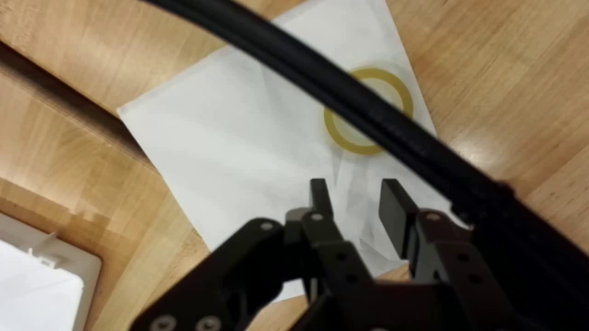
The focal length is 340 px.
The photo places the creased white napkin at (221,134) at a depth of 208 millimetres.
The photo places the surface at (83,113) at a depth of 216 millimetres.
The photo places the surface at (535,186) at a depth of 194 millimetres.
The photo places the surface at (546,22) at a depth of 165 millimetres.
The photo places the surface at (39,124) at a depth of 222 millimetres.
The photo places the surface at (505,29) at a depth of 168 millimetres.
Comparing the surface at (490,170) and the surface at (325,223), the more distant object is the surface at (490,170).
